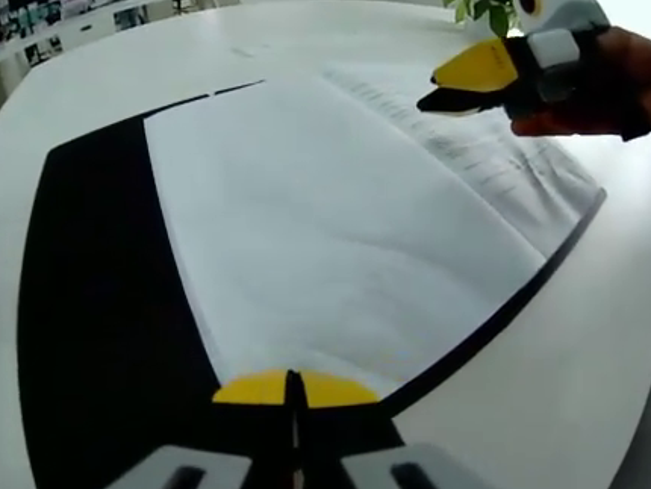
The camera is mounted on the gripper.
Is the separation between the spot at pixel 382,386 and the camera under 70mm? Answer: No
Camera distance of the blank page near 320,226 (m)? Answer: 0.175m
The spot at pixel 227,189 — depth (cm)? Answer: 19.1cm
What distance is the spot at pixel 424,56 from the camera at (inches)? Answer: 17.3in
